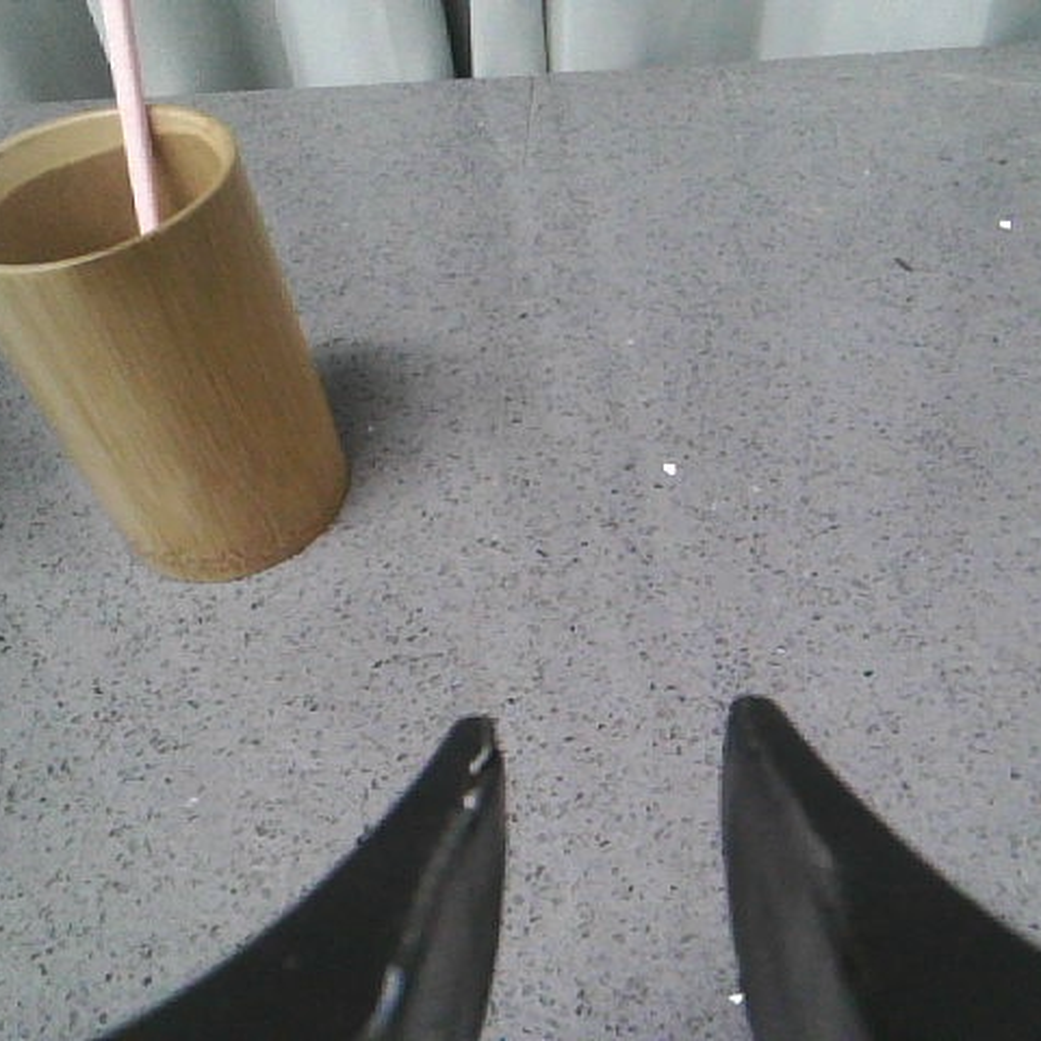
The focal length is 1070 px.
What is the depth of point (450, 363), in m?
0.429
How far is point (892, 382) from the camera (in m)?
0.405
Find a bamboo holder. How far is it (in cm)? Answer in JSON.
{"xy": [157, 345], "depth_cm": 28.5}
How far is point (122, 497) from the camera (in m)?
0.327
